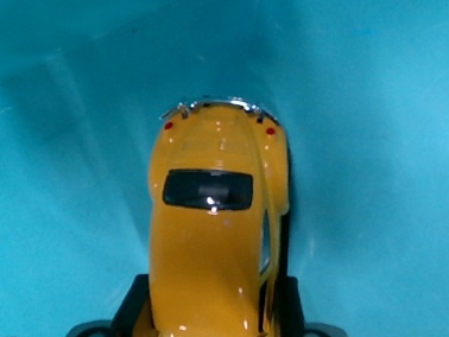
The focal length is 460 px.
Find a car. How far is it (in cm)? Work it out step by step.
Pixel: (217, 170)
Edges: (150, 246), (279, 246)
Size in the image = 279 - 150 = 129 px
Actual size ≈ 4.0 cm
Distance = focal length * actual size / size in the image = 460 * 4.0 / 129 = 14.3 cm
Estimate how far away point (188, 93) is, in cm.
16.5
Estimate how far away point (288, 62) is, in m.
0.153
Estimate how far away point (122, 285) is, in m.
0.195
